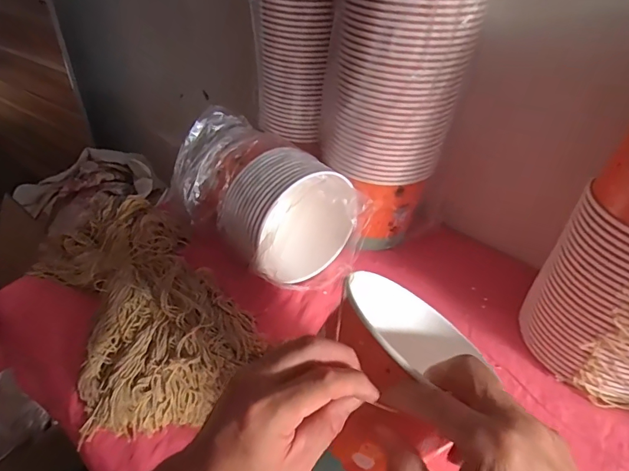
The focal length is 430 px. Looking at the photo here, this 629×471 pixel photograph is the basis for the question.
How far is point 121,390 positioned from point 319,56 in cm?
50.2

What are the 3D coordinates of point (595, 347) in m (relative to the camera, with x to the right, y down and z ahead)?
(0.291, 0.117, 0.481)

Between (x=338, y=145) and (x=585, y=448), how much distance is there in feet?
1.44

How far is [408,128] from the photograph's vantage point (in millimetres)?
545

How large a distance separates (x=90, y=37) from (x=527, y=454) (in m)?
1.49

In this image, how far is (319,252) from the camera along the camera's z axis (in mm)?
629

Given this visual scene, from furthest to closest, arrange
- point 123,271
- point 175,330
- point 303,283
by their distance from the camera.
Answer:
point 303,283
point 123,271
point 175,330

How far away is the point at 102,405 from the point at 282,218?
0.952 ft

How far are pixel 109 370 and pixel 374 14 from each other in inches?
19.56

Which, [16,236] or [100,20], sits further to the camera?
[100,20]

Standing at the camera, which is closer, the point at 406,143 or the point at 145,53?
the point at 406,143

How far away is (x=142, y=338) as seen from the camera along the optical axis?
499 mm

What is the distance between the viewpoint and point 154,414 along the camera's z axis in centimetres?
45.1

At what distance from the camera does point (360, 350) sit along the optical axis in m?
0.33

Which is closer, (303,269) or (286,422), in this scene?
(286,422)

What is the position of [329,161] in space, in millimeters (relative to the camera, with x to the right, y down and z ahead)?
(20, -105, 621)

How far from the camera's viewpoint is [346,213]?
2.059 feet

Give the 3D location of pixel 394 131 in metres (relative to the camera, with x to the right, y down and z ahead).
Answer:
(0.098, -0.129, 0.549)

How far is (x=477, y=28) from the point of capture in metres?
0.50

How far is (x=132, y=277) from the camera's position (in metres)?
0.55

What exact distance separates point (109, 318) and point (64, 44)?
1094 millimetres

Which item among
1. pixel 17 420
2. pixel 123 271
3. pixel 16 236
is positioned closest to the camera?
pixel 123 271

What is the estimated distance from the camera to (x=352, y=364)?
0.30 metres
